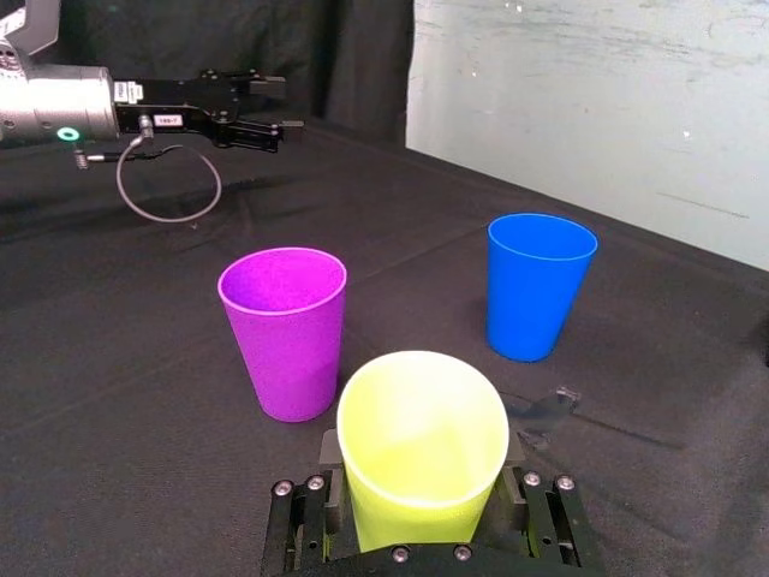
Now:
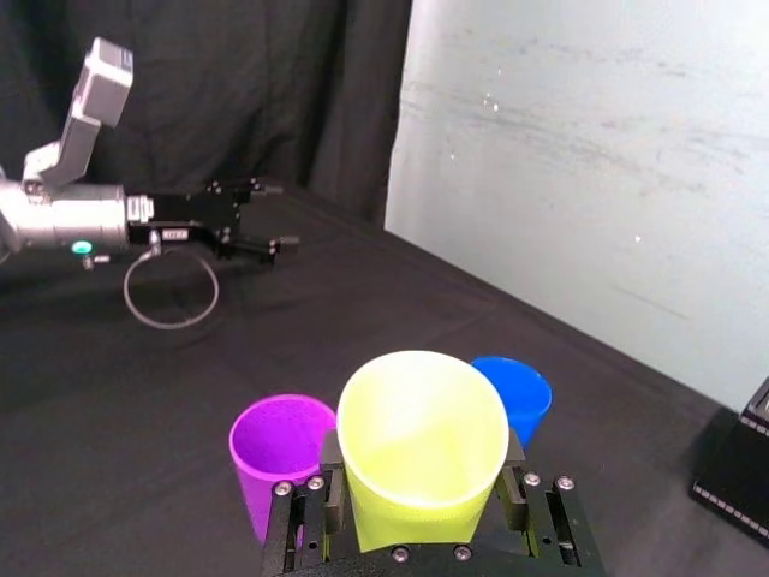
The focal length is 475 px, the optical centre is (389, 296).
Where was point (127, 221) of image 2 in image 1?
[114, 103]
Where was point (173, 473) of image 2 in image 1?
[174, 356]
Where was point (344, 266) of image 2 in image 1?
[360, 177]
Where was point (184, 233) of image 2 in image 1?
[178, 119]
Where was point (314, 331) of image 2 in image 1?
[328, 231]
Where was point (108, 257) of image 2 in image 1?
[103, 156]
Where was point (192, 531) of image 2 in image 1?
[193, 407]
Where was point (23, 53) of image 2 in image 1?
out of view
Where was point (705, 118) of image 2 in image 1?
out of view
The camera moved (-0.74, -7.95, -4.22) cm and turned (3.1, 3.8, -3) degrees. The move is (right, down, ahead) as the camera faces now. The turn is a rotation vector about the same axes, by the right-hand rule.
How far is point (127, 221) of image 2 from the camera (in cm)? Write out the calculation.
Same point in image 1: (114, 103)
Lens distortion: small
Corrected for the turn = (114, 103) rotated by (-3.1, -3.8, 3) degrees = (87, 110)
Parallax in y = 110 - 221 = -111 px
Pixels from centre = 110 - 296 = -186 px
Depth = (focal length · move down - pixels from centre · move ahead) / parallax = (475 · (-7.95) - (-186) · (-4.22)) / (-111) = (-3776.25 - 784.92) / (-111) = -4561.17 / (-111) = 41.1 cm
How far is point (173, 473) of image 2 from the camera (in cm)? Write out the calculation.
Same point in image 1: (174, 356)
Lens distortion: small
Corrected for the turn = (174, 356) rotated by (-3.1, -3.8, 3) degrees = (129, 372)
Parallax in y = 372 - 473 = -101 px
Pixels from centre = 372 - 296 = 76 px
Depth = (focal length · move down - pixels from centre · move ahead) / parallax = (475 · (-7.95) - 76 · (-4.22)) / (-101) = (-3776.25 - (-320.72)) / (-101) = -3455.53 / (-101) = 34.2 cm
